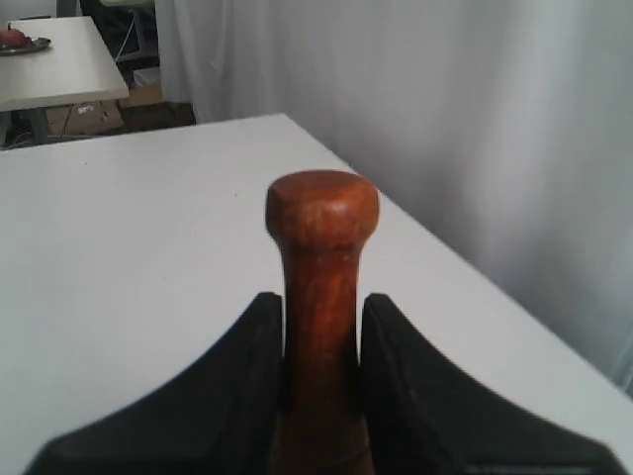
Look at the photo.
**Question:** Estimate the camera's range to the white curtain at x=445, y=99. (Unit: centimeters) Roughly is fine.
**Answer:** approximately 70 centimeters

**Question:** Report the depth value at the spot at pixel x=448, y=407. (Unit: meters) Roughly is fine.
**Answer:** approximately 0.07 meters

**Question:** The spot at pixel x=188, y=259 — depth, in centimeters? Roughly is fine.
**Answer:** approximately 60 centimeters

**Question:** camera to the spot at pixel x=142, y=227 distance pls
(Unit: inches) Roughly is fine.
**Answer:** approximately 26 inches

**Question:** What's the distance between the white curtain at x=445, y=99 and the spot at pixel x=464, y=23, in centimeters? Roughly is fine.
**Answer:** approximately 11 centimeters

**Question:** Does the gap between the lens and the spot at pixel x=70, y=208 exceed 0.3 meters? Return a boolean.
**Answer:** true

